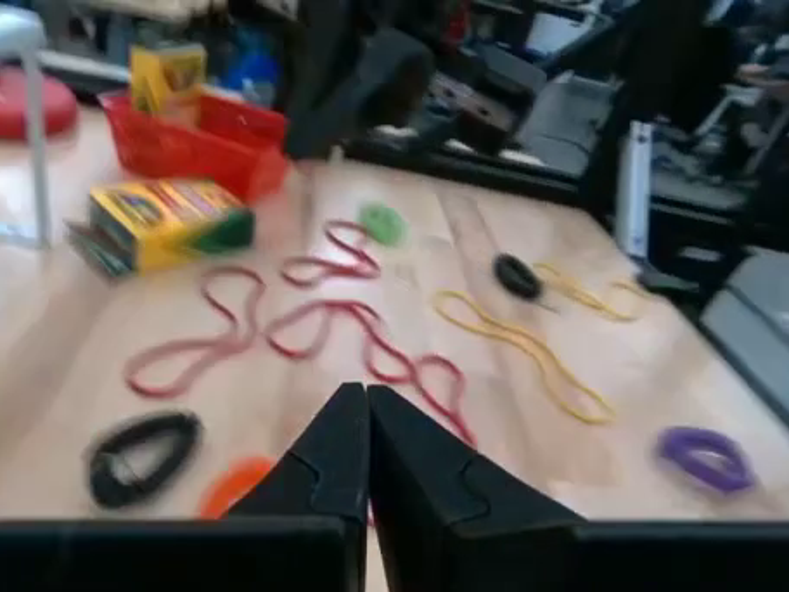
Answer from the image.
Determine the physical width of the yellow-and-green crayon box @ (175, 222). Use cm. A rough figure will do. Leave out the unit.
11
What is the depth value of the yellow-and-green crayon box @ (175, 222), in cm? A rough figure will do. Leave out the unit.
38
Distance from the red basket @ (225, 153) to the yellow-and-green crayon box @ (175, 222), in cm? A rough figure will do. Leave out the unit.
9
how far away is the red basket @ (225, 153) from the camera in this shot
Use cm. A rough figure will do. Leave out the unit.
44
